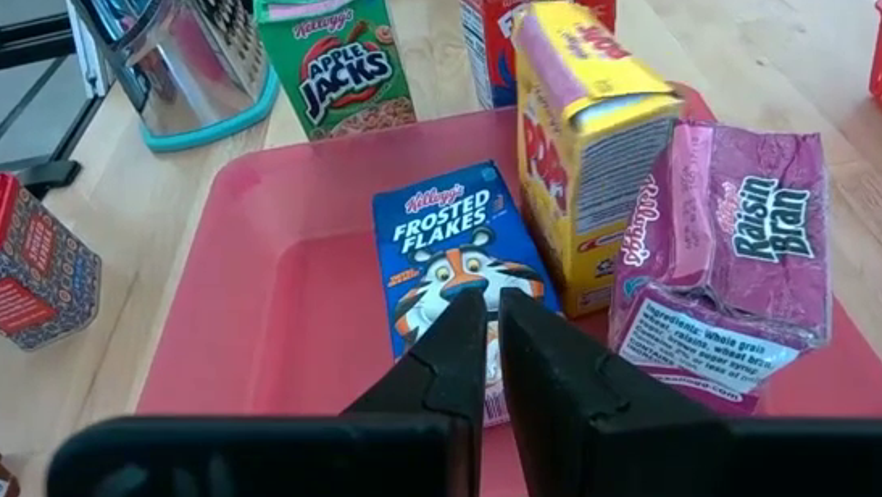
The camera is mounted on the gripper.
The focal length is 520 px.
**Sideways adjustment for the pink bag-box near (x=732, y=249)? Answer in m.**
0.064 right

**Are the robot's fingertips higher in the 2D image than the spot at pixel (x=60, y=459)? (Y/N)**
Y

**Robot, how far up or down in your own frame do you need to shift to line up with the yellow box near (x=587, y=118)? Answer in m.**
0.027 up

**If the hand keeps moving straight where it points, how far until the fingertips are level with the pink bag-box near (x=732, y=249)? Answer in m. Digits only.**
0.025

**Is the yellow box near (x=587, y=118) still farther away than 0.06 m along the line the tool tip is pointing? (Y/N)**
Y

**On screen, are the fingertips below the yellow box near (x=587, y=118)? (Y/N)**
Y

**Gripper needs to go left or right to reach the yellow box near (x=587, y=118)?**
right

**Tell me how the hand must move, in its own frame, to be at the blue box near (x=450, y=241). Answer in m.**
0.004 left, 0.043 down and 0.137 forward

